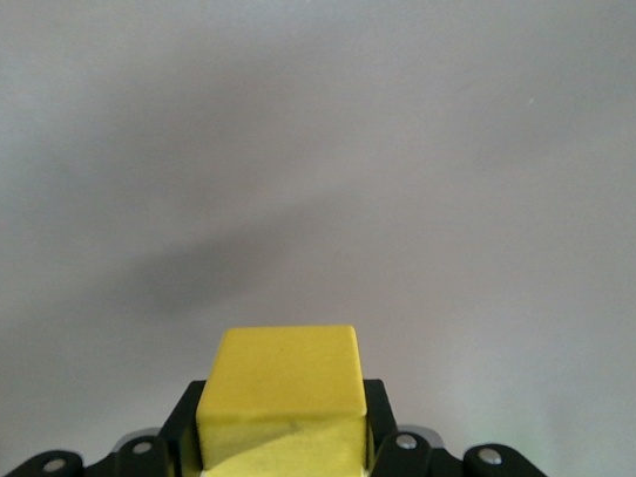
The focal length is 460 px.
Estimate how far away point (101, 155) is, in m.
0.333
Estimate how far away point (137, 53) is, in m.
0.304
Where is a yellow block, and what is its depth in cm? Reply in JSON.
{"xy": [281, 416], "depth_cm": 12.2}
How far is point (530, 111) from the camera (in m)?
0.345
